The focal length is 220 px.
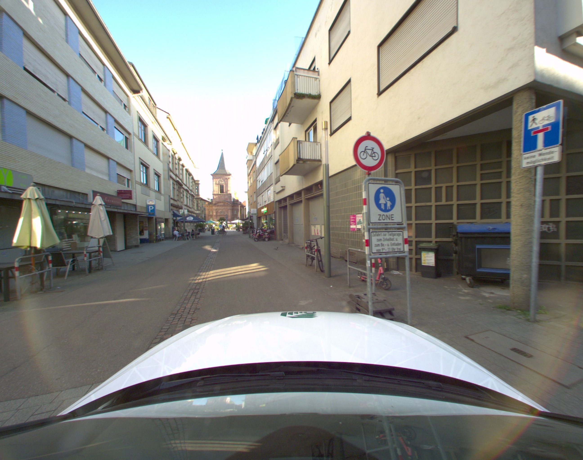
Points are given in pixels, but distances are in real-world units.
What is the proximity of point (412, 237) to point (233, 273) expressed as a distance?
18.6 feet

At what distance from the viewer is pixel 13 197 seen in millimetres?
6380

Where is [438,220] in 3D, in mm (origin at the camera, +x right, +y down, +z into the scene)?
(4029, -232, 6165)

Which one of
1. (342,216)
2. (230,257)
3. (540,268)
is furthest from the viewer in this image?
(230,257)

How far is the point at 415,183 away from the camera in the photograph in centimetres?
644

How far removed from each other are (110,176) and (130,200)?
292 cm

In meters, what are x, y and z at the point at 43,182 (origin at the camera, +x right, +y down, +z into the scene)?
(-9.70, -1.77, 8.39)

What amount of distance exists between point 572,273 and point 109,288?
11.3 meters

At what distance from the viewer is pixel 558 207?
5060 mm

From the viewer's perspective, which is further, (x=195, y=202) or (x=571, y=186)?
(x=195, y=202)

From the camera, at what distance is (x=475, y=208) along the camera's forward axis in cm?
582

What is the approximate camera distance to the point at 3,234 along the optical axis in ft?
22.7

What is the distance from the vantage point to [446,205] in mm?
6083

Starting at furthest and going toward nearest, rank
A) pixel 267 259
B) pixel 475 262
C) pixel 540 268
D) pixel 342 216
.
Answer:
pixel 267 259, pixel 342 216, pixel 540 268, pixel 475 262

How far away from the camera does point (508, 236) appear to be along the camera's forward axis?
12.5ft

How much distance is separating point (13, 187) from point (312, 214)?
1169cm

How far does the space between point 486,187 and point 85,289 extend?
10723 mm

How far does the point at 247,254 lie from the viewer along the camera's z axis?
468 inches

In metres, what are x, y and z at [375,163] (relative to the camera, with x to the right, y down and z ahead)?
(1.30, -1.06, 3.58)

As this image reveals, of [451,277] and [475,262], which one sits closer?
[475,262]

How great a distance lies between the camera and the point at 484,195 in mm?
5688

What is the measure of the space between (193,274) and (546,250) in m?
9.67

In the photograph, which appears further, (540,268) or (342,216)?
(342,216)
